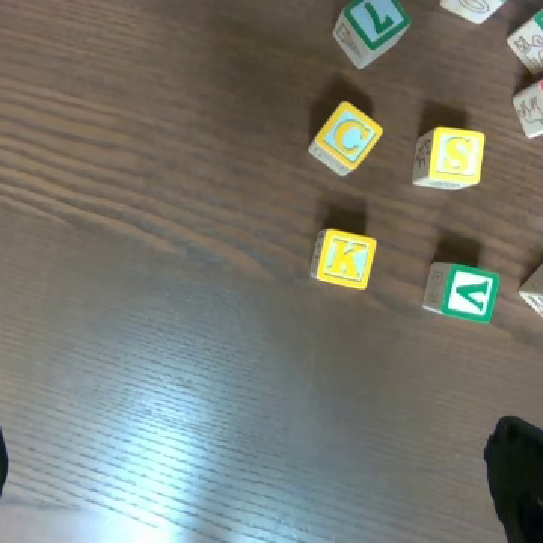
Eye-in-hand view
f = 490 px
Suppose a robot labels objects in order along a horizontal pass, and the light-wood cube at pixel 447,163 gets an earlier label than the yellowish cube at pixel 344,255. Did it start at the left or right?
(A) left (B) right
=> B
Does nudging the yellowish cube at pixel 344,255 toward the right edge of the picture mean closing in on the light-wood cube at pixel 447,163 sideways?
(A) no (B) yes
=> B
